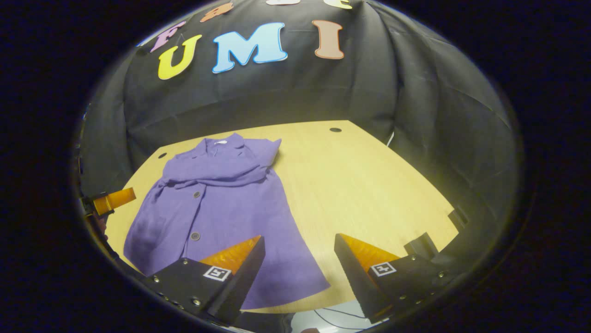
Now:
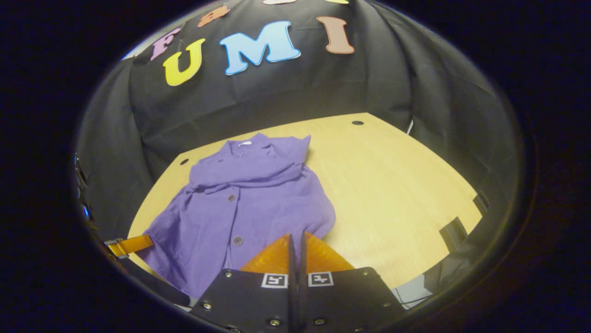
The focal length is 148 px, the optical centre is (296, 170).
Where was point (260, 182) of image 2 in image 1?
[225, 182]
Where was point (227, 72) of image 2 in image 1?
[214, 70]
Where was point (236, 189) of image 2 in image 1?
[202, 187]
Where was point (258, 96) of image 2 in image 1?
[240, 96]
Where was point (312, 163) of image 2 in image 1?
[279, 167]
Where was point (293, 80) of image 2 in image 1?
[276, 83]
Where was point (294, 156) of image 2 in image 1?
[261, 158]
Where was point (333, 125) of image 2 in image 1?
[309, 130]
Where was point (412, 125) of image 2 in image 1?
[392, 135]
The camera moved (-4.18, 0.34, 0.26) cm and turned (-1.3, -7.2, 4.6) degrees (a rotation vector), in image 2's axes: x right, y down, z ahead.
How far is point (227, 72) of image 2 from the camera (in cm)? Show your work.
In image 1: (214, 70)
Lens distortion: too large to triangulate
Depth ≈ 48.8 cm
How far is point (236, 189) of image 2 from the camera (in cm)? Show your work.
In image 1: (202, 187)
Lens distortion: too large to triangulate
Depth ≈ 35.4 cm
